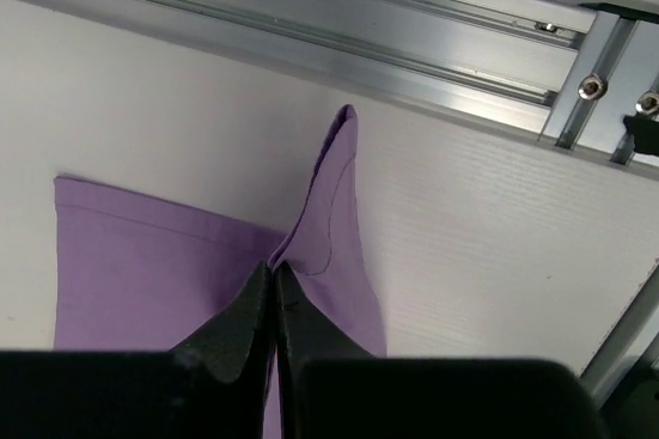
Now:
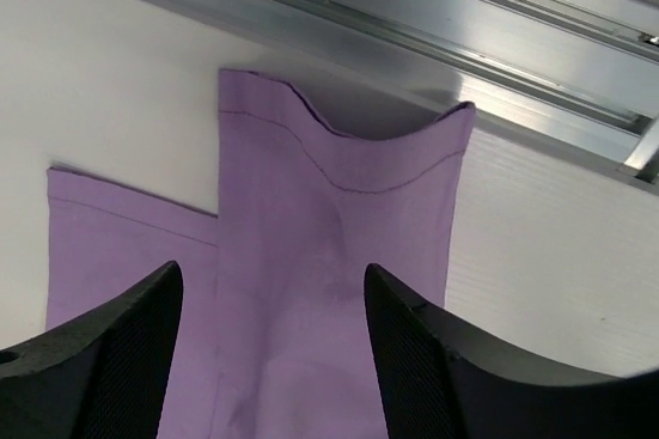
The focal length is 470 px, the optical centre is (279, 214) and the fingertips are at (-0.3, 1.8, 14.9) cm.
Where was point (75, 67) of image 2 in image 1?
[73, 88]
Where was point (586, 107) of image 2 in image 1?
[504, 88]
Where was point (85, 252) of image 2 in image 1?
[89, 254]
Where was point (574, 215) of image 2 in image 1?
[507, 182]
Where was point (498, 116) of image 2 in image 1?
[435, 104]
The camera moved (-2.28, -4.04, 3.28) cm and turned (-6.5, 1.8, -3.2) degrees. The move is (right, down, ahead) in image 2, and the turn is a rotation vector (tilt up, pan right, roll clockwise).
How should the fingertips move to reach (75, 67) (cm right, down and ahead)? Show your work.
Same point in image 1: (73, 88)
Lens distortion: small
Corrected for the turn = (73, 88) rotated by (6.5, -1.8, 3.2) degrees = (56, 14)
Disparity in y = 14 − 67 = -53 px
Pixels from centre = 14 − 214 = -200 px
Depth = (focal length × move down − pixels from centre × move ahead) ÷ disparity = (470 × (-4.04) − (-200) × 3.28) ÷ (-53) = (-1898.8 − (-656)) ÷ (-53) = -1242.8 ÷ (-53) = 23.4 cm
Right of the camera = (x − centre x) × depth ÷ focal length = (75 − 279) × 23.4 ÷ 470 = -10.2 cm
Down from the camera = (y − centre y) × depth ÷ focal length = (67 − 214) × 23.4 ÷ 470 = -7.3 cm
Offset = (right, down, depth) − fingertips = (-10.2, -7.3, 23.4) − (-0.3, 1.8, 14.9) = (-9.9, -9.1, 8.5) cm
Is that point where the fingertips would close? no
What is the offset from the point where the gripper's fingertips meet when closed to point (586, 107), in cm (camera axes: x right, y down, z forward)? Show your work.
Same point in image 1: (504, 88)
Lens distortion: small
Corrected for the turn = (504, 88) rotated by (6.5, -1.8, 3.2) degrees = (502, 44)
Disparity in x = 502 − 586 = -84 px
Pixels from centre = 502 − 279 = 223 px
Depth = (focal length × move right − pixels from centre × move ahead) ÷ disparity = (470 × (-2.28) − 223 × 3.28) ÷ (-84) = (-1071.6 − 731.44) ÷ (-84) = -1803.04 ÷ (-84) = 21.5 cm
Right of the camera ≈ 14.3 cm
Down from the camera ≈ -5.0 cm
Offset = (right, down, depth) − fingertips = (14.3, -5.0, 21.5) − (-0.3, 1.8, 14.9) = (14.6, -6.8, 6.6) cm
Is that point where the fingertips would close? no
